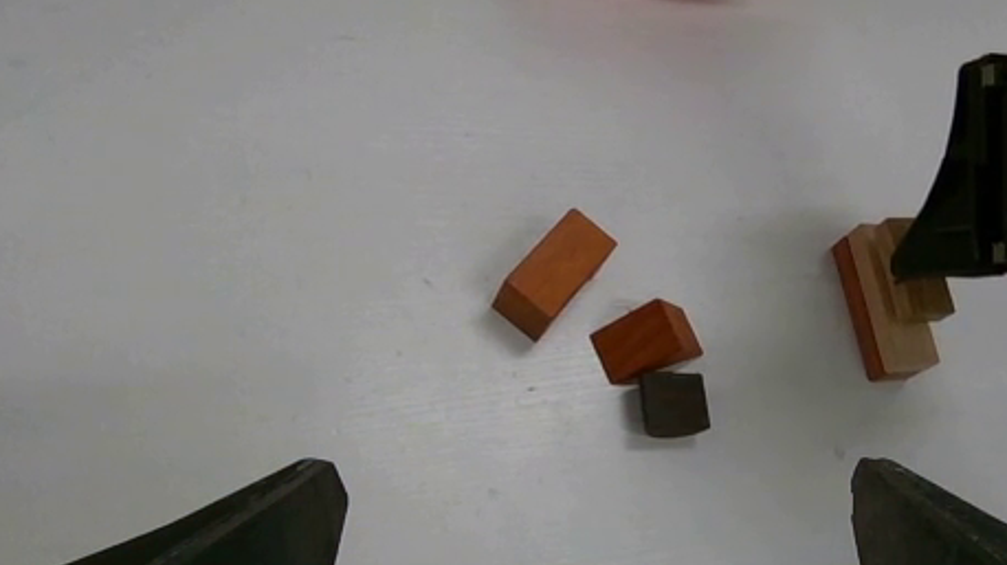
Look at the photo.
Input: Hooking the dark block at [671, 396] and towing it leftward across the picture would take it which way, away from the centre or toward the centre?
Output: Toward the centre
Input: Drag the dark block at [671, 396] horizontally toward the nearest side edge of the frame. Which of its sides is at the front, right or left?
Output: Right
